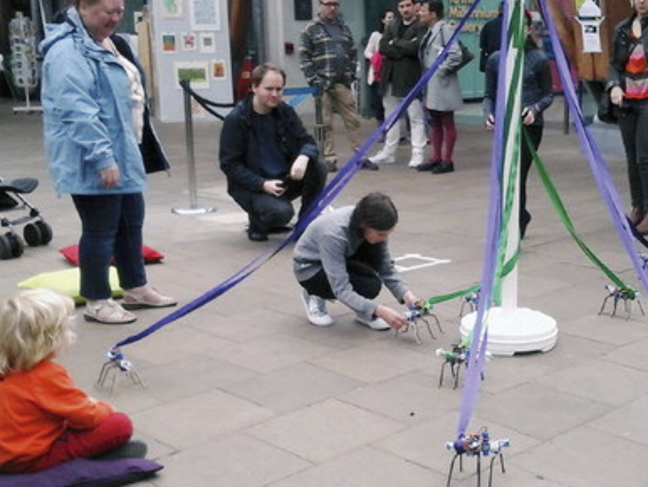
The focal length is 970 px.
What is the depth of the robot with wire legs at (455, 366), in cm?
407.6
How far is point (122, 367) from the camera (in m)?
4.129
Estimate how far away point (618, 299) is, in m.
5.035
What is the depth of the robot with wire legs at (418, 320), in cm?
463.3
